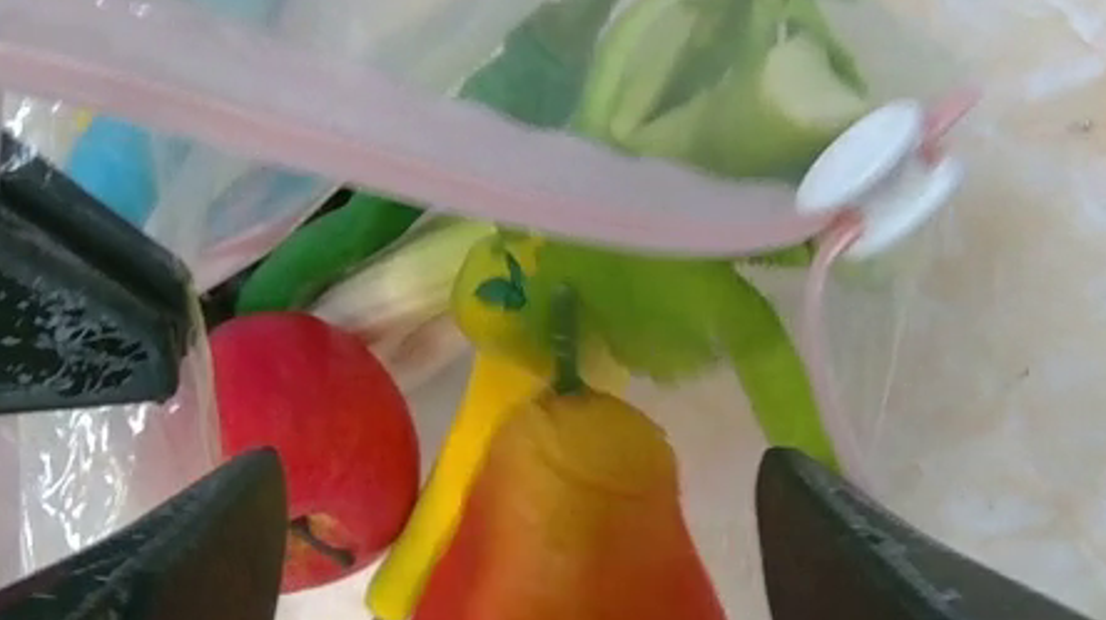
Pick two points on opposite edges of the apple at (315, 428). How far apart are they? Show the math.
Actual size ≈ 7.2 cm
Endpoints: (266, 312), (370, 558)
Size in the image = √((370 − 266)² + (558 − 312)²) = 267 px
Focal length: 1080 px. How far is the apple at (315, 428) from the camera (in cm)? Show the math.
Depth = focal length × actual size / size in the image = 1080 × 7.2 / 267 = 29.1 cm
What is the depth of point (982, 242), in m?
0.34
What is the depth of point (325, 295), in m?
0.31
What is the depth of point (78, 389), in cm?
13.1
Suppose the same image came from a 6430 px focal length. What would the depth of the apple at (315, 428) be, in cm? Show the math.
Depth = focal length × actual size / size in the image = 6430 × 7.2 / 267 = 173.4 cm
